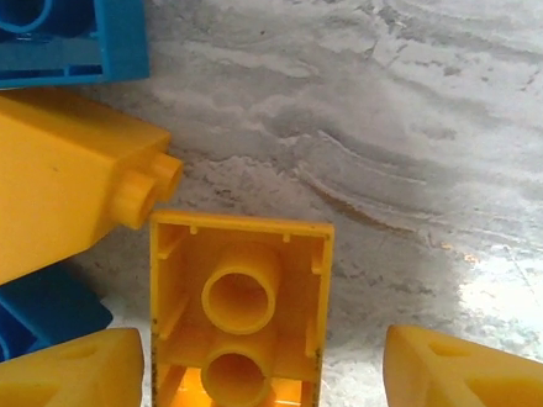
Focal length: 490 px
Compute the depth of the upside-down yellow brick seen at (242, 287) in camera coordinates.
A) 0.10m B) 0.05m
A
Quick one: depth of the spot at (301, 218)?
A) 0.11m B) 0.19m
A
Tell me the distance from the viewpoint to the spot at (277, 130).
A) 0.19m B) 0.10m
B
